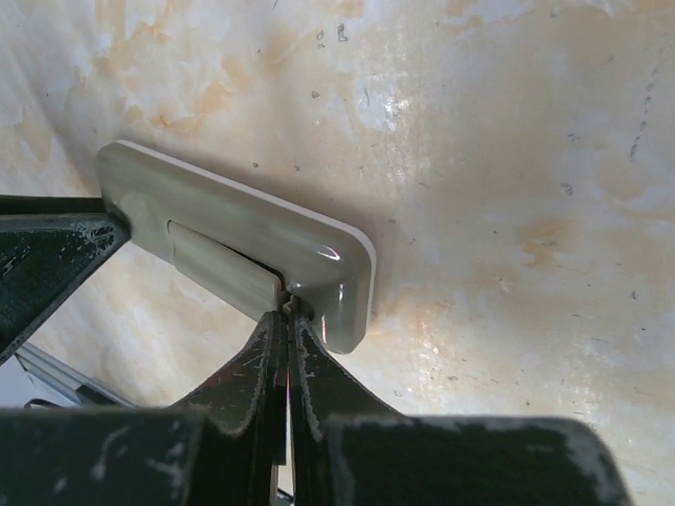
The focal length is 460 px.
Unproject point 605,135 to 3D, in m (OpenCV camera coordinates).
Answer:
(0.056, -0.024, 0.099)

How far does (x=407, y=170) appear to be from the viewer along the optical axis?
0.13 m

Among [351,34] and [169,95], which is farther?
[169,95]

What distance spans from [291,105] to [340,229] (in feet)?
0.13

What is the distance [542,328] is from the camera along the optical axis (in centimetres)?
13.1

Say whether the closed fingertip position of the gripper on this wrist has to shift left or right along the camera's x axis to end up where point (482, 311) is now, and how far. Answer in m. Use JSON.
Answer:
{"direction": "right", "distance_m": 0.059}

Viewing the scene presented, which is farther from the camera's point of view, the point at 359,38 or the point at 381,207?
the point at 381,207

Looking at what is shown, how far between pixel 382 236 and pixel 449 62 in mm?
55

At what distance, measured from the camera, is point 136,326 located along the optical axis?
0.29 metres

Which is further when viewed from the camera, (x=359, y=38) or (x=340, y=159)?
(x=340, y=159)

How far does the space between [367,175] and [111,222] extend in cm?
11.0

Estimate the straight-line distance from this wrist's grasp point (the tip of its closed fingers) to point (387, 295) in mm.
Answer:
35

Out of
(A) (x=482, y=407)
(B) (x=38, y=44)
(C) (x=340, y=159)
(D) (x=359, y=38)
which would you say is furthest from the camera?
(B) (x=38, y=44)

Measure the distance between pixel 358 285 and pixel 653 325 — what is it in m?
0.07

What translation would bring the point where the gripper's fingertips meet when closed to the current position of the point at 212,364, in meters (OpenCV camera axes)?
(-0.056, 0.043, 0.111)

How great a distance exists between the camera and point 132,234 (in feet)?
0.62

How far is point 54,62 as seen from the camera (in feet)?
0.64

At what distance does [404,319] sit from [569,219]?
0.06m

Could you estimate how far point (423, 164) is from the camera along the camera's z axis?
125 millimetres

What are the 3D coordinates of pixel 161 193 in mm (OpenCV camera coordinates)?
(-65, -22, 164)

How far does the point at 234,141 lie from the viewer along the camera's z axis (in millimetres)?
158

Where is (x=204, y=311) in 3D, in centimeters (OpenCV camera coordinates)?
(-7.0, 3.1, 23.3)

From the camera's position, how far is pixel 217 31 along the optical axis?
138 millimetres

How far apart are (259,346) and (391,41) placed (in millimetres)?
80

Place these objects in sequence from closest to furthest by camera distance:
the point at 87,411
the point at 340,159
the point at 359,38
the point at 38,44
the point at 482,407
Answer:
the point at 87,411 < the point at 359,38 < the point at 340,159 < the point at 482,407 < the point at 38,44

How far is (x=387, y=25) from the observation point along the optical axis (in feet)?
0.36

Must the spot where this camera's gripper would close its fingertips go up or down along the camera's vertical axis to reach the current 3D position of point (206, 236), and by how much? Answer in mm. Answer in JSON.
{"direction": "up", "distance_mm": 27}
